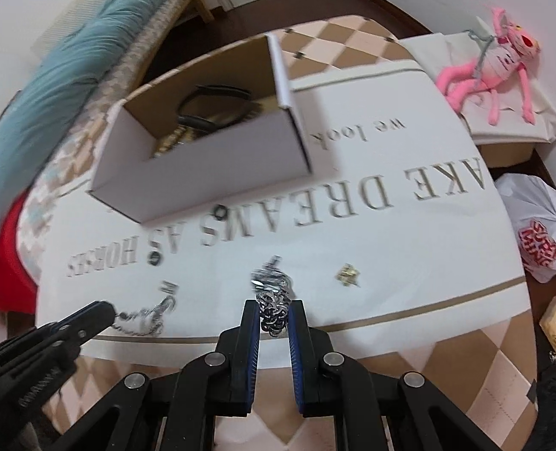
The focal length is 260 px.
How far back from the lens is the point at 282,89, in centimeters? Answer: Close to 14.7 centimeters.
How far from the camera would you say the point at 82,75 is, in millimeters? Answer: Roughly 397 millimeters from the viewpoint.
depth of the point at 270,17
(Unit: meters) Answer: Depth: 1.282 meters.
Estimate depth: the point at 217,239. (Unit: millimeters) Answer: Roughly 205 millimeters.
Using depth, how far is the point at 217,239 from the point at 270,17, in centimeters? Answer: Roughly 171.5 centimeters.
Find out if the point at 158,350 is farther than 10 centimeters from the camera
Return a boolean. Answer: True
